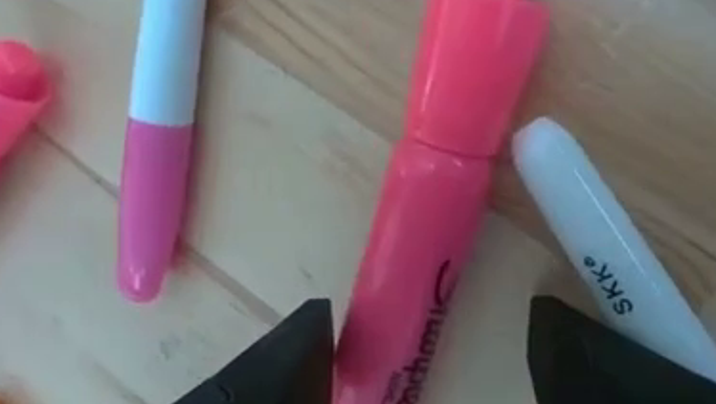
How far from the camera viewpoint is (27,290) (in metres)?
0.156

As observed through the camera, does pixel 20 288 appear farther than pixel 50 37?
Yes

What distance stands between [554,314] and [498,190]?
0.89 inches

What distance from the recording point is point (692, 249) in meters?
0.095

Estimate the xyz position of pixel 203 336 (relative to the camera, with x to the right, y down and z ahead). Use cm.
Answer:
(-3.4, 3.0, 13.7)

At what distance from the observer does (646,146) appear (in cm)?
9.5

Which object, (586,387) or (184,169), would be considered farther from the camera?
(184,169)

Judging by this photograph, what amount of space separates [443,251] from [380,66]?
35mm

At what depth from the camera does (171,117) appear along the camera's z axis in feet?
0.391

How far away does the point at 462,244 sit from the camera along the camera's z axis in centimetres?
9.9

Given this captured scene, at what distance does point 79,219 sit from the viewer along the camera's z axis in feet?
0.474

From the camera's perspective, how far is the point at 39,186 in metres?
0.147

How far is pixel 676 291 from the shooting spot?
0.092 meters

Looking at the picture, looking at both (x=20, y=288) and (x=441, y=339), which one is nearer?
(x=441, y=339)

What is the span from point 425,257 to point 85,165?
0.085m

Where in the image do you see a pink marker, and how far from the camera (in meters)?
(431,228), 0.096 meters

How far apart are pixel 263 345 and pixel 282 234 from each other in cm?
4.0

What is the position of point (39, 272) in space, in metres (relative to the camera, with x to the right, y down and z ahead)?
(-0.078, 0.017, 0.154)
